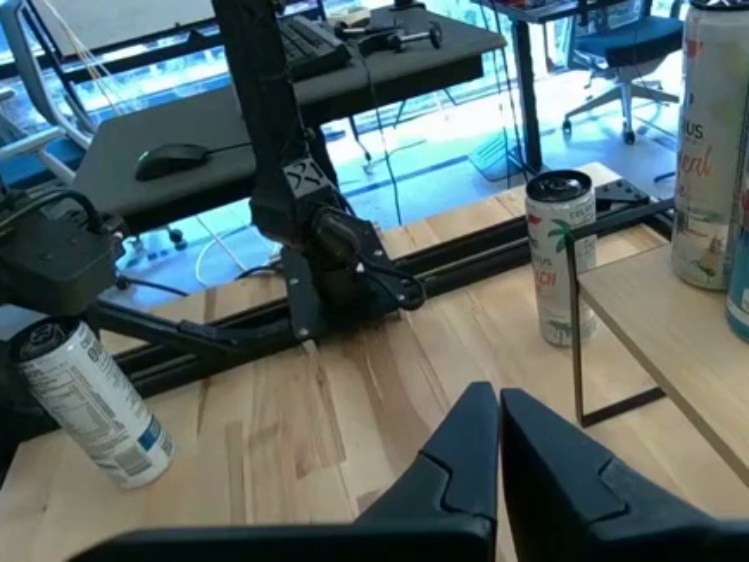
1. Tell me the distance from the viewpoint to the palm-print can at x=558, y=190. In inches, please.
Looks like 17.8 inches.
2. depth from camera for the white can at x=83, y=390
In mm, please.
Maybe 419 millimetres.
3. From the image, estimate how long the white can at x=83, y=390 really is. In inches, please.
That's around 6.2 inches.
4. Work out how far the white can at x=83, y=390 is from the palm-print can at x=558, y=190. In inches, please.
I get 15.7 inches.
